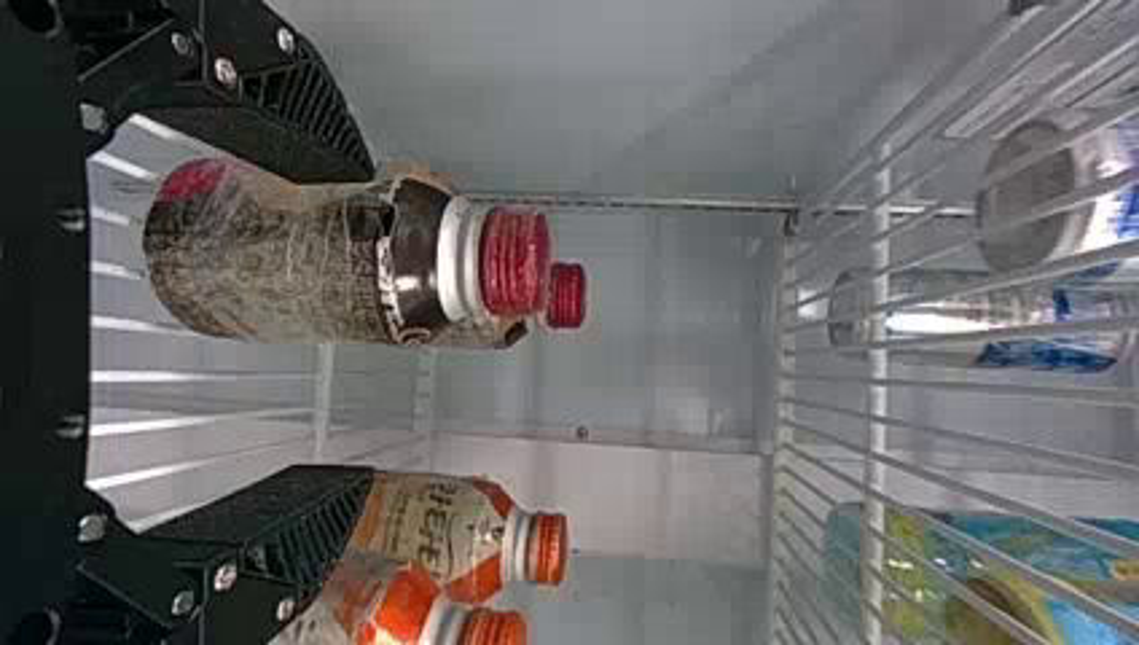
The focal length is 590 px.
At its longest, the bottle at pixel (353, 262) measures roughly 12.7cm.
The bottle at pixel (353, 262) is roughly 4.9cm across.
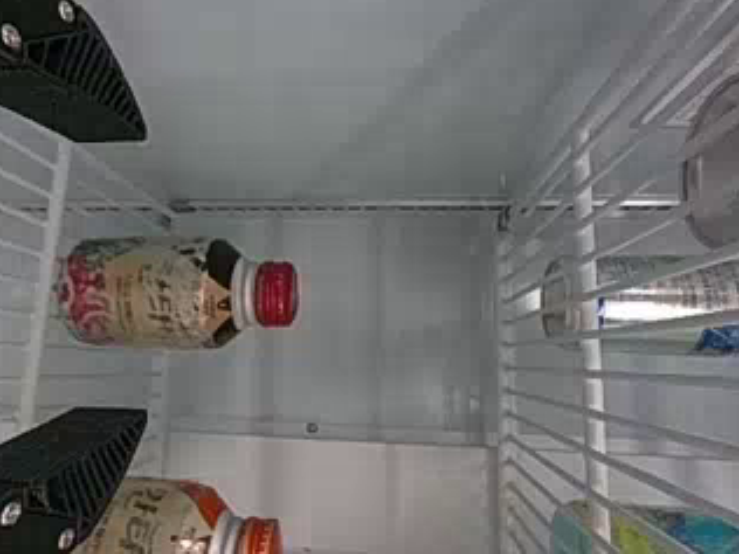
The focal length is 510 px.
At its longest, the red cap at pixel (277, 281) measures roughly 3.5cm.
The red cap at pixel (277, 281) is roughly 2.3cm across.
